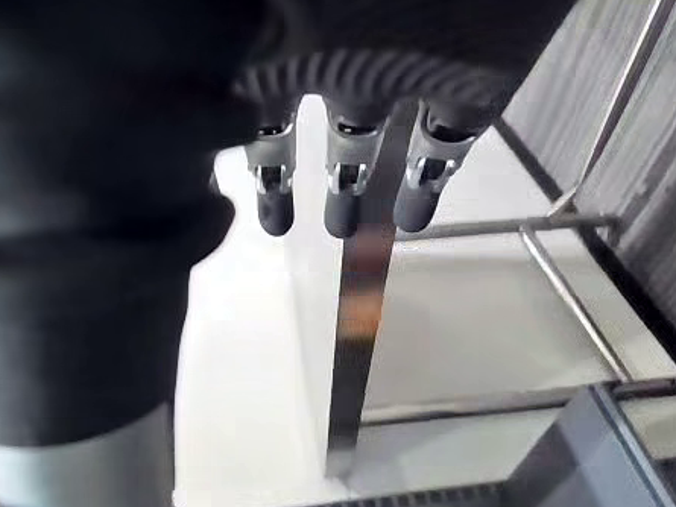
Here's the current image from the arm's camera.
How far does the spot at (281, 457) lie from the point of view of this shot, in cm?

63.7 centimetres

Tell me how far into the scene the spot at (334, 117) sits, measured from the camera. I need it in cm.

12.9 centimetres

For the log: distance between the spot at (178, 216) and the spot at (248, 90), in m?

0.031 metres

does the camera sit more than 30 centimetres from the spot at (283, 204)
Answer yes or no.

No

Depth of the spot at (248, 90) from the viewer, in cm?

6.6 centimetres

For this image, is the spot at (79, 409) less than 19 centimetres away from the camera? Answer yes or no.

Yes

